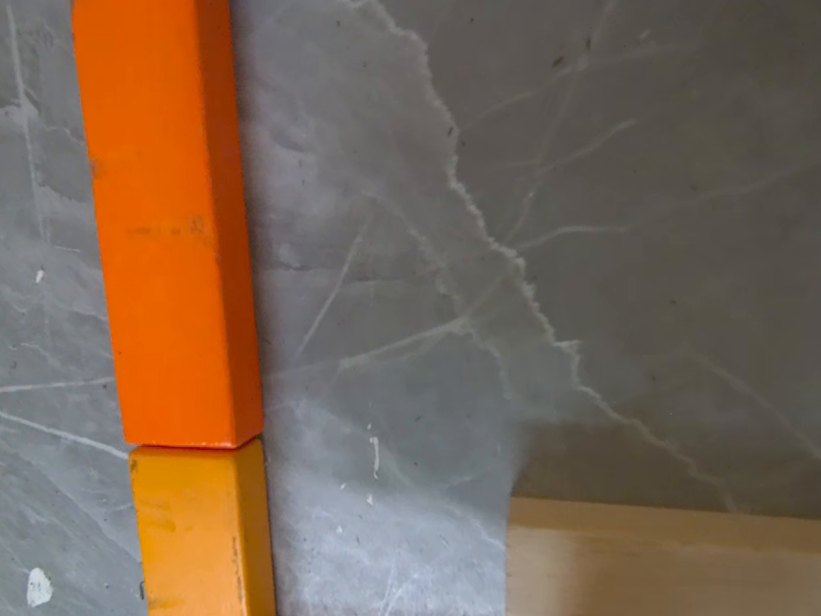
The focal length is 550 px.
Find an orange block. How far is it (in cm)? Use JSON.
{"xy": [154, 39], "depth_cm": 10.9}
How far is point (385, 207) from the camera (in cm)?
11.6
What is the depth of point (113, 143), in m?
0.115
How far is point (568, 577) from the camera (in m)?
0.102
